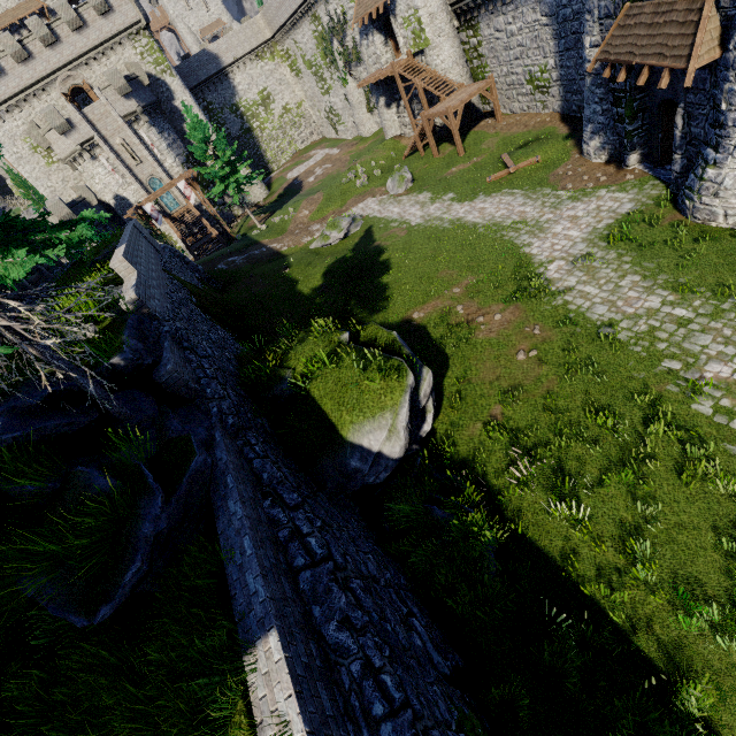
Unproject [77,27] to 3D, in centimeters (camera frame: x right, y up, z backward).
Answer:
(-2833, 3327, -3591)

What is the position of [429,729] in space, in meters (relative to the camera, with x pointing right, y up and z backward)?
(0.76, -4.48, -4.56)

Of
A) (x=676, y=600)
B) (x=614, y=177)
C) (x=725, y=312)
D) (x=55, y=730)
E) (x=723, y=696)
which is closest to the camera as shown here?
(x=55, y=730)

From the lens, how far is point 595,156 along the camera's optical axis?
59.4 feet

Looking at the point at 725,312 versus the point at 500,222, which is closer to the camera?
the point at 725,312

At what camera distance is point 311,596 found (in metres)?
5.63

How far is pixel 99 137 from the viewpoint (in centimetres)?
3741

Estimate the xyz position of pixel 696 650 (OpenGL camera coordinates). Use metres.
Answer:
(5.48, -4.71, -6.14)

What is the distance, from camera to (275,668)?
4180mm

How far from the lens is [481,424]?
35.9ft

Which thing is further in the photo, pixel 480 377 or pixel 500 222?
pixel 500 222

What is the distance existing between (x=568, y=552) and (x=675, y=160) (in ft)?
48.0

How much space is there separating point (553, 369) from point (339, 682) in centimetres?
962

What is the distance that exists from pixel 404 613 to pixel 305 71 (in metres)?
62.5

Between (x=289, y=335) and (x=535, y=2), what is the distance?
2423cm

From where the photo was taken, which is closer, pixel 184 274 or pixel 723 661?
pixel 723 661

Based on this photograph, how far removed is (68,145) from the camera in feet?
122

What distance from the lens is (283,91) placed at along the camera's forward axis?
53.3 metres

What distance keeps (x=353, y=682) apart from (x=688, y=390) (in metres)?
9.71

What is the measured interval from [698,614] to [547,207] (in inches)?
647

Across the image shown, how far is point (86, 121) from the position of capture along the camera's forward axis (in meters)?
36.6

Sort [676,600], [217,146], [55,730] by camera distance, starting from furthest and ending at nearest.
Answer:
[217,146], [676,600], [55,730]

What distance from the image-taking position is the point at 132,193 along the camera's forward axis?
40.9 m
